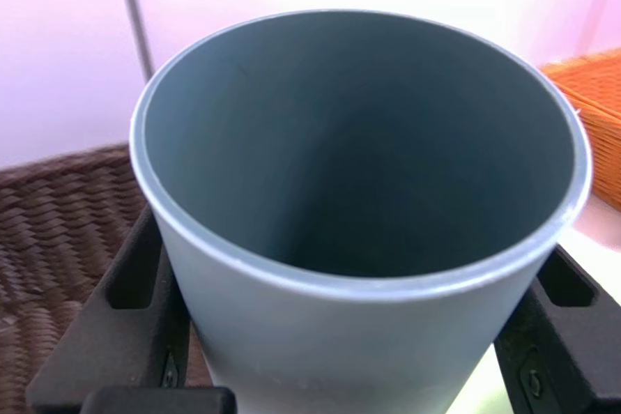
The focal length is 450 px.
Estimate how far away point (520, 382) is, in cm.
8.6
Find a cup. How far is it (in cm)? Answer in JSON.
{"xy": [360, 155], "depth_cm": 12.1}
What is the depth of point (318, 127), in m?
0.117
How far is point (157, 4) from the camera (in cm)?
26.3
